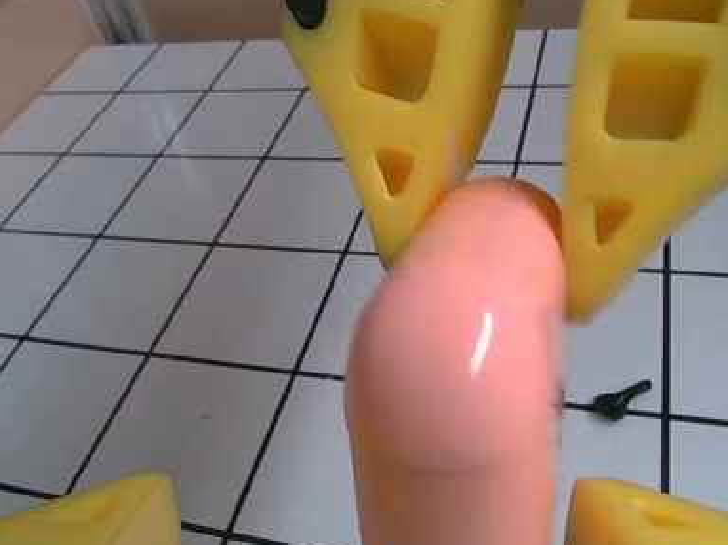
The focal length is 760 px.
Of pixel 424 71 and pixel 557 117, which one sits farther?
pixel 557 117

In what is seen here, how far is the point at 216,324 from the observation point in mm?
479

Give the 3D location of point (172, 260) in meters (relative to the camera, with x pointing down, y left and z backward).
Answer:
(-0.009, 0.136, -0.534)

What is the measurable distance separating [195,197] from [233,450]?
239 millimetres

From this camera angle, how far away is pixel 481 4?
9.2cm

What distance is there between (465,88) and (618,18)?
20mm

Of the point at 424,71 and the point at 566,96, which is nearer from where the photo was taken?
the point at 424,71

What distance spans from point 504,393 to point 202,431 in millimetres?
375

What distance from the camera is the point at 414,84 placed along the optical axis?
0.11m

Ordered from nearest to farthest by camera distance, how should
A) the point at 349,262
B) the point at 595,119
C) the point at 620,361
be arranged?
1. the point at 595,119
2. the point at 620,361
3. the point at 349,262

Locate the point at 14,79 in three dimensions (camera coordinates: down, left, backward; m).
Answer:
(-0.191, 0.346, -0.733)

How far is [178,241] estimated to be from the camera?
1.794 ft

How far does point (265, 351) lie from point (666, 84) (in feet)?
1.25

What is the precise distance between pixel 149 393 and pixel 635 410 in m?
0.27

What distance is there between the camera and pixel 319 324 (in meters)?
0.46

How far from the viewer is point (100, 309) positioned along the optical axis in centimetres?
51.0

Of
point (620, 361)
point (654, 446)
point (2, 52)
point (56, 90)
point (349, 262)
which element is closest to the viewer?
point (654, 446)

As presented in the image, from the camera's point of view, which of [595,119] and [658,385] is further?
[658,385]

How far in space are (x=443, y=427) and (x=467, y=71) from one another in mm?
47

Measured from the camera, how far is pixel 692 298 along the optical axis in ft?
1.38

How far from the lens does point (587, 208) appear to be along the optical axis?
93 millimetres

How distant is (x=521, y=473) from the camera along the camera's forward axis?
73 millimetres

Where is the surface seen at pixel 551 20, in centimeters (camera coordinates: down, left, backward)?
(-24.2, -18.0, -71.2)
